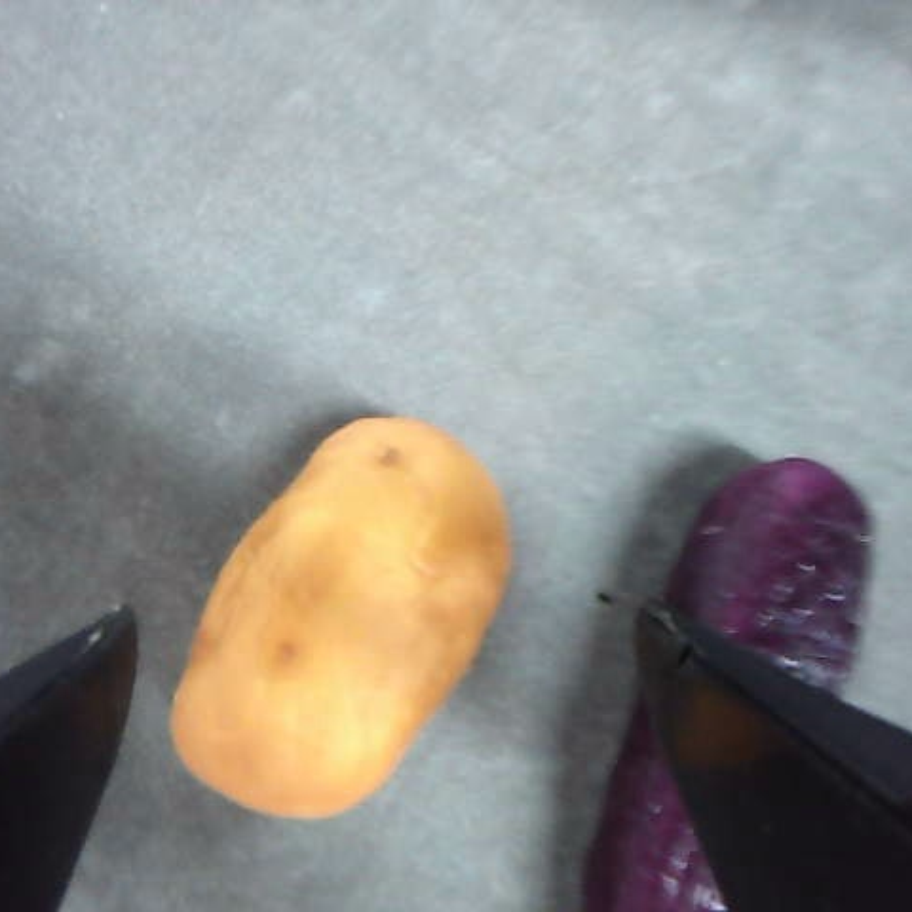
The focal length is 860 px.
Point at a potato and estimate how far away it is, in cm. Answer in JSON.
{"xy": [346, 618], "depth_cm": 17.5}
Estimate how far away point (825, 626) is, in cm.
18.9
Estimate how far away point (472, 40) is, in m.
0.272
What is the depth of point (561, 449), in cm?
23.8
